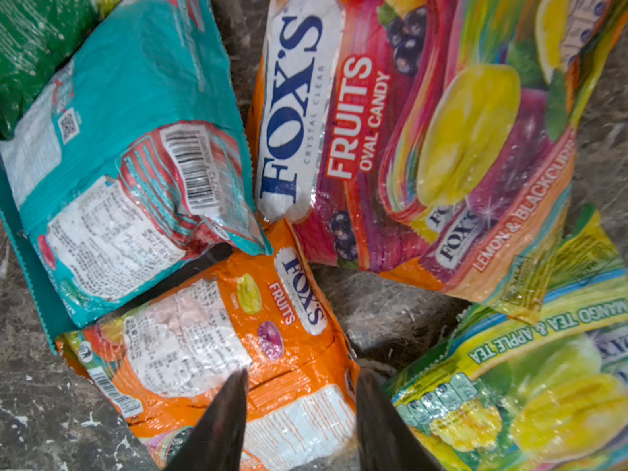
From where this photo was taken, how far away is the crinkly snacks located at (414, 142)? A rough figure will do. 11 centimeters.
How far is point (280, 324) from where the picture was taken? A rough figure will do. 13 centimeters.
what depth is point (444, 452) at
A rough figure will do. 14 centimeters.
